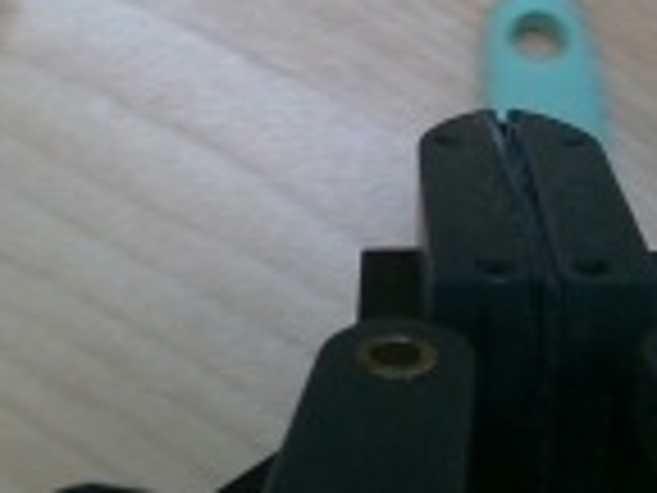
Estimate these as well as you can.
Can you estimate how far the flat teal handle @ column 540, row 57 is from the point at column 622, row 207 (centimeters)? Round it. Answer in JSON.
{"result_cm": 5}
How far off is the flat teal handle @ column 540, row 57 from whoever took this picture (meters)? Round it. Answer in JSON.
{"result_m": 0.13}
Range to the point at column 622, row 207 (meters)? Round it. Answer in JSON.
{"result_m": 0.08}
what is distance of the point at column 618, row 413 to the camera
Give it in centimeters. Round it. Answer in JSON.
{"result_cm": 8}
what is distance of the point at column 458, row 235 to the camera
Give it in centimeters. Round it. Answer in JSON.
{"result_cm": 8}
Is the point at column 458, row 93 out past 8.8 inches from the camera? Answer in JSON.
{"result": false}
